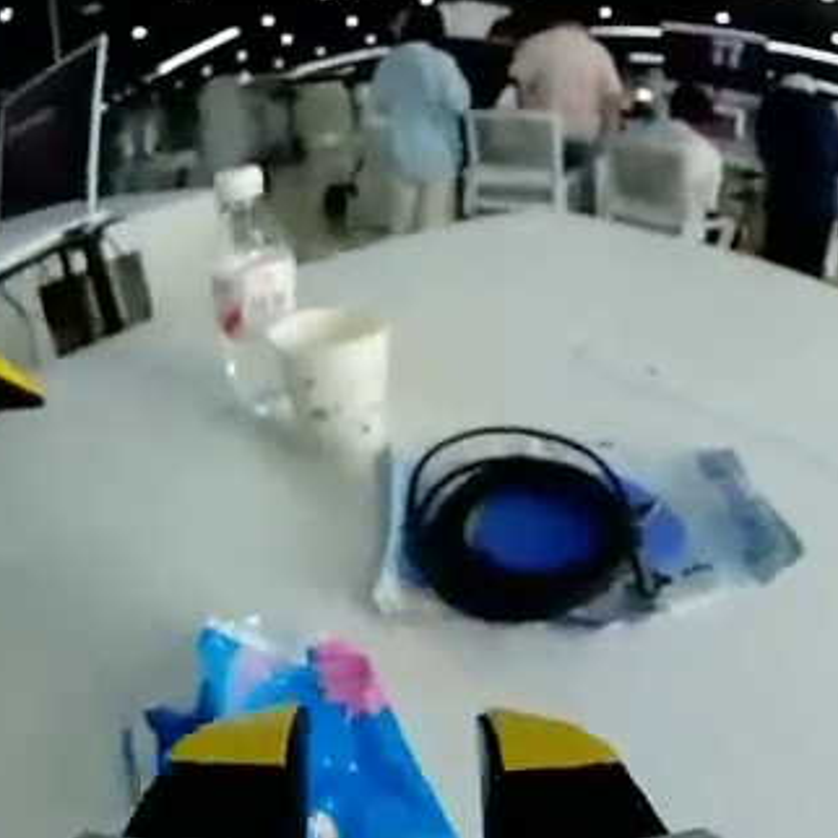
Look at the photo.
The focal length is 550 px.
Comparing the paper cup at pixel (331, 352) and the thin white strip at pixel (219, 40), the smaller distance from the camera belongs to the paper cup.
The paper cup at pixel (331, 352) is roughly 0.057 m across.
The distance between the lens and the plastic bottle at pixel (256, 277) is 0.328 m.
